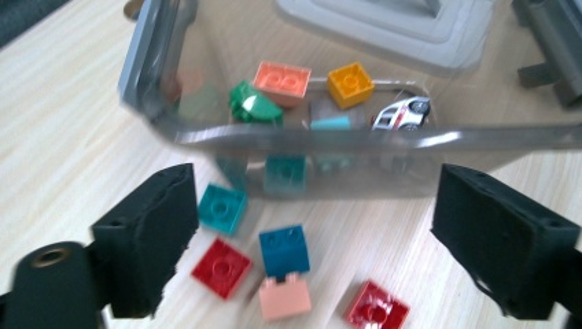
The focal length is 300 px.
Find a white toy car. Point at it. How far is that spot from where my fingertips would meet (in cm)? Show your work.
Where the fingertips would meet: pixel (316, 184), depth ≈ 11.4 cm
White toy car: pixel (402, 117), depth ≈ 23.7 cm
Ahead = object depth − fingertip depth = 23.7 − 11.4 = 12.3 cm
Right of the fingertips ≈ 8.0 cm
Down from the fingertips ≈ -4.5 cm
Total distance = √(ahead² + right² + down²) = √(12.3² + 8.0² + (-4.5)²) = 15.3 cm
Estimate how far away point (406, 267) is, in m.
0.230
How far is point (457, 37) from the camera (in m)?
0.325
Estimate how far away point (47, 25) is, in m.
0.341
